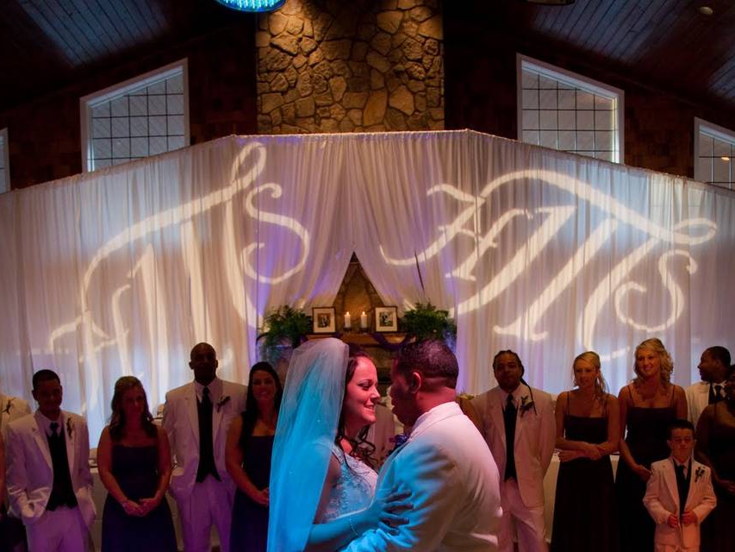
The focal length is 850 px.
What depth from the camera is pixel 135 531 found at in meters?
4.88

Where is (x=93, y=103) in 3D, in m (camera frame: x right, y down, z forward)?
(-2.99, -1.89, 9.29)

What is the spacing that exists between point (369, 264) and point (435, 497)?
5562 millimetres

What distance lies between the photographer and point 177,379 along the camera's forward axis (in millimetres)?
7661

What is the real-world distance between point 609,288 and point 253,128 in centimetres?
406

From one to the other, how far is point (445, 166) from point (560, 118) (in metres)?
2.40

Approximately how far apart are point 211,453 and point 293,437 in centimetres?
288

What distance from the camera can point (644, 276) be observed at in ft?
26.3

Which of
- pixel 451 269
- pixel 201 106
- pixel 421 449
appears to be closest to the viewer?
pixel 421 449

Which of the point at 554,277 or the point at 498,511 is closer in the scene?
the point at 498,511

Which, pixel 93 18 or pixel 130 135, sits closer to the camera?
pixel 93 18

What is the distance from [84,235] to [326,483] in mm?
6020

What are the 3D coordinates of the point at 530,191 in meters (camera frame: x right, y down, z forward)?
(1.51, -0.78, 7.82)

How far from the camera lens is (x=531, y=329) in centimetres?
772

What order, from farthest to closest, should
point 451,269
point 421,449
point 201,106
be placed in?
point 201,106 → point 451,269 → point 421,449

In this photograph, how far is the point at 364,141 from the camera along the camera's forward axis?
773 centimetres

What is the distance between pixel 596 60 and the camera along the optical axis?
30.1ft

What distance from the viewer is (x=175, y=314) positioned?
301 inches

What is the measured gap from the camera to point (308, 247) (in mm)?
7687

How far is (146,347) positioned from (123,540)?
3032 millimetres

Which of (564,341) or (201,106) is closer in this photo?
(564,341)

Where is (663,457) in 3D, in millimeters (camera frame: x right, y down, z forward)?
(1831, 1120, 5213)

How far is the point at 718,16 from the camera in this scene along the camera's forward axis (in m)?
7.18
